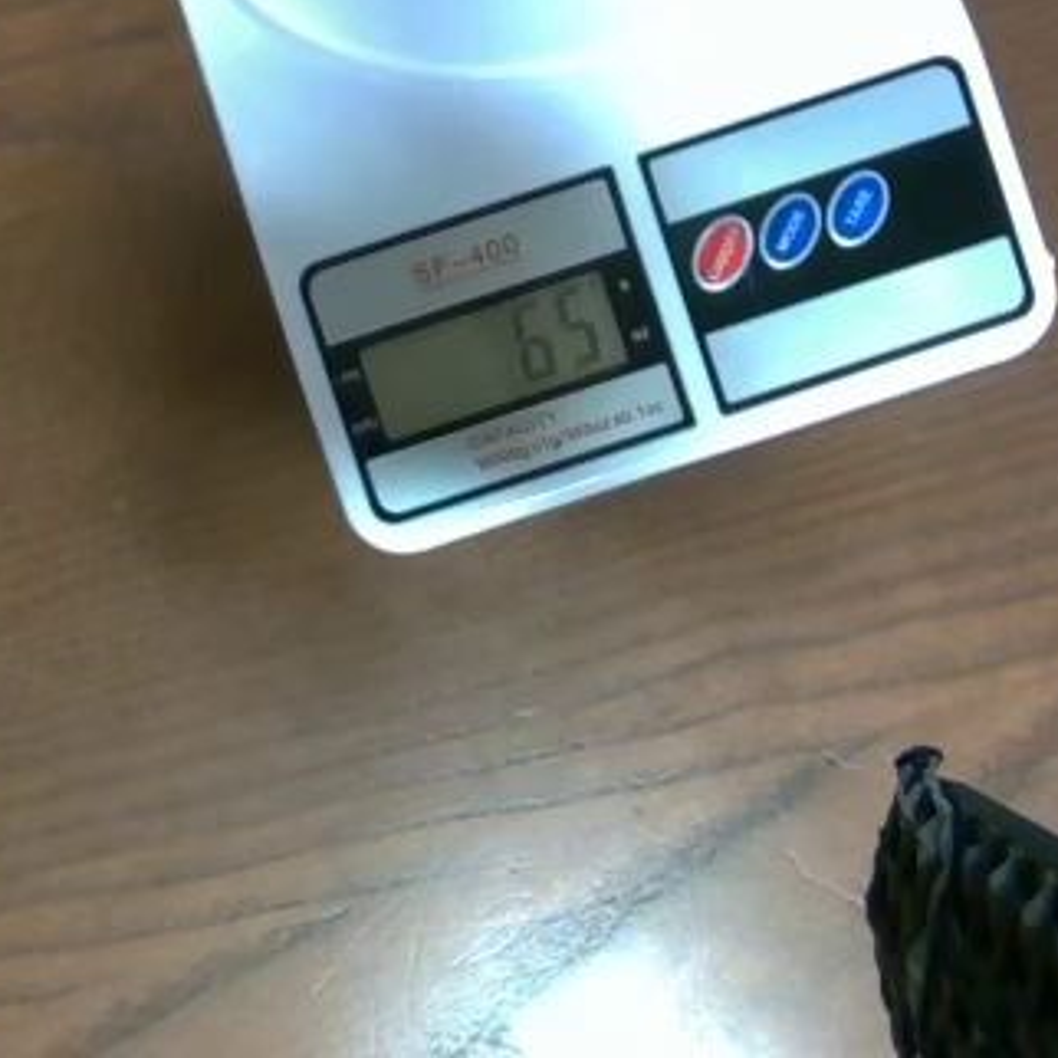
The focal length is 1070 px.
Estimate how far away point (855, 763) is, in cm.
22.1
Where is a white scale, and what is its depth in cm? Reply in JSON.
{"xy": [612, 110], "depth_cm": 21.6}
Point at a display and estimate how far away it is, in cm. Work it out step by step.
Position in the image: (530, 346)
Endpoints: (375, 396), (615, 316)
Apparent span = sqrt((615 - 375)**2 + (396 - 316)**2) = 253 px
Actual span ~ 5.1 cm
Depth = focal length * actual span / apparent span = 1070 * 5.1 / 253 = 21.6 cm
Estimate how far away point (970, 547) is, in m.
0.224
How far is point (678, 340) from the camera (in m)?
0.216
